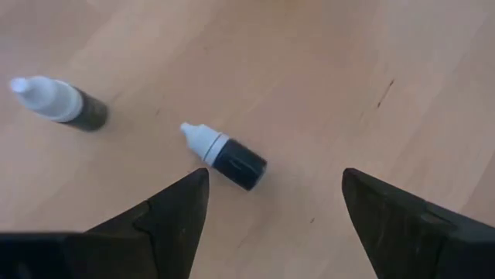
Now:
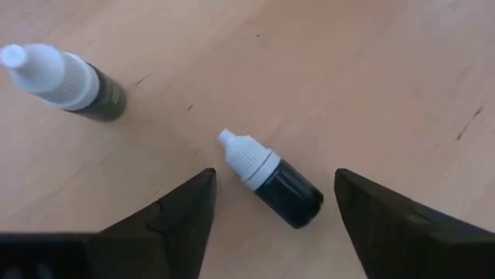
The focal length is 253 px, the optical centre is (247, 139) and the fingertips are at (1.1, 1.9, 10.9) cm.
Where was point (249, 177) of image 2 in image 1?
[205, 155]
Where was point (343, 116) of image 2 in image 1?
[280, 101]
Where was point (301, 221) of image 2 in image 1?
[251, 184]
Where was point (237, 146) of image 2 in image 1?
[193, 134]
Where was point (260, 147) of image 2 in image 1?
[212, 131]
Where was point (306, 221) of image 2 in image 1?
[255, 183]
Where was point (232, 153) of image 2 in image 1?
[191, 140]
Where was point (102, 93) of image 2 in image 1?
[85, 107]
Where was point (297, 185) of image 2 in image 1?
[244, 156]
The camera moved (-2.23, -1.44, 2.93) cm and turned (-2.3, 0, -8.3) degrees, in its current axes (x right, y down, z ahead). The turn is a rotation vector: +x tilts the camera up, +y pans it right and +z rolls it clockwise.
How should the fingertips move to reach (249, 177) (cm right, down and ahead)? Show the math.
Match in image 1: (205, 155)
Lens distortion: small
With the camera's turn undone = (205, 155) rotated by (2.3, 0, 8.3) degrees = (204, 139)
Disparity in x = 204 - 249 = -45 px
Pixels from centre = 204 - 247 = -43 px
Depth = (focal length * move right - pixels from centre * move ahead) / disparity = (253 * (-2.23) - (-43) * 2.93) / (-45) = (-564.19 - (-125.99)) / (-45) = -438.2 / (-45) = 9.7 cm
Right of the camera = (x - centre x) * depth / focal length = (249 - 247) * 9.7 / 253 = 0.1 cm
Down from the camera = (y - centre y) * depth / focal length = (177 - 139) * 9.7 / 253 = 1.5 cm
From the fingertips = (right, down, depth) - fingertips = (0.1, 1.5, 9.7) - (1.1, 1.9, 10.9) = (-1.0, -0.4, -1.2) cm
Would closing now pinch that exact spot? yes
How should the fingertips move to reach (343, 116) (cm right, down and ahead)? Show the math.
Match in image 1: (280, 101)
Lens distortion: small
With the camera's turn undone = (280, 101) rotated by (2.3, 0, 8.3) degrees = (286, 96)
Disparity in x = 286 - 343 = -57 px
Pixels from centre = 286 - 247 = 39 px
Depth = (focal length * move right - pixels from centre * move ahead) / disparity = (253 * (-2.23) - 39 * 2.93) / (-57) = (-564.19 - 114.27) / (-57) = -678.46 / (-57) = 11.9 cm
Right of the camera = (x - centre x) * depth / focal length = (343 - 247) * 11.9 / 253 = 4.5 cm
Down from the camera = (y - centre y) * depth / focal length = (116 - 139) * 11.9 / 253 = -1.1 cm
From the fingertips = (right, down, depth) - fingertips = (4.5, -1.1, 11.9) - (1.1, 1.9, 10.9) = (3.4, -3.0, 1.0) cm
Would closing now pinch that exact spot? no
